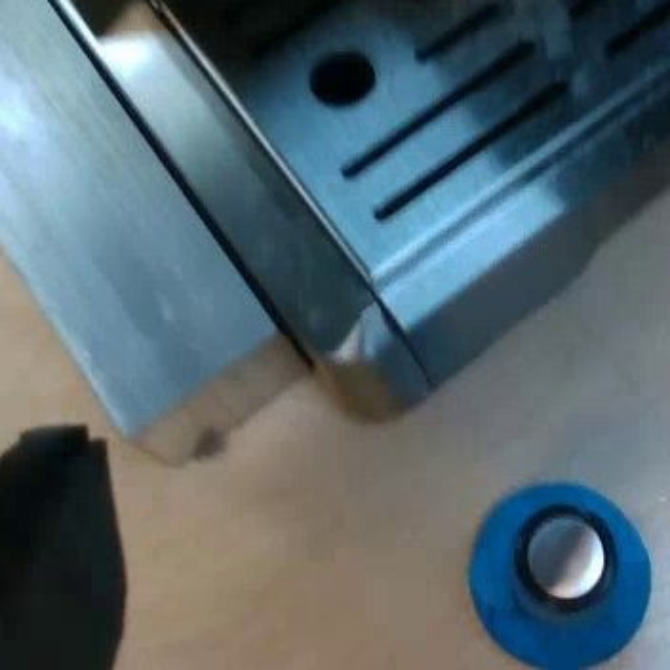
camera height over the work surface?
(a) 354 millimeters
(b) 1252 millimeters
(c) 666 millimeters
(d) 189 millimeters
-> a
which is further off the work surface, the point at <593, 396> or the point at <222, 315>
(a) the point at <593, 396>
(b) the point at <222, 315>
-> b
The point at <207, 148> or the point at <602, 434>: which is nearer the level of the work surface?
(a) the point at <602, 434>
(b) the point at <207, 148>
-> a
